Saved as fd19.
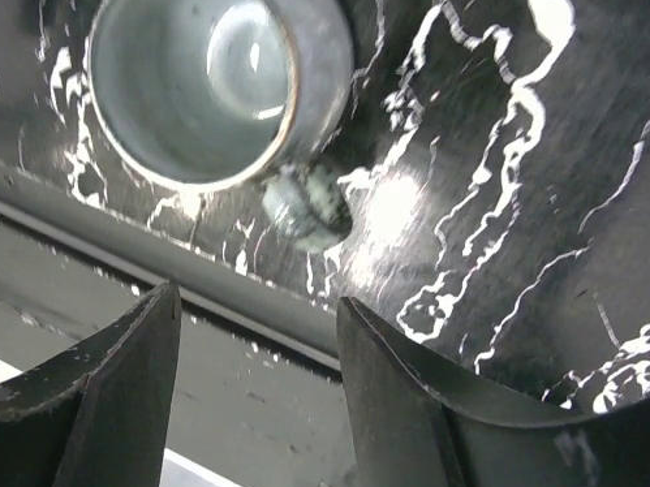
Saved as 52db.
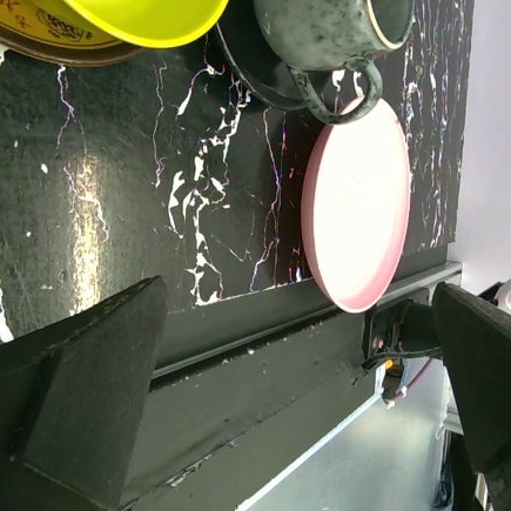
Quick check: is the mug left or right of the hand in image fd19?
left

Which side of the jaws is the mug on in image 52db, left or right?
right

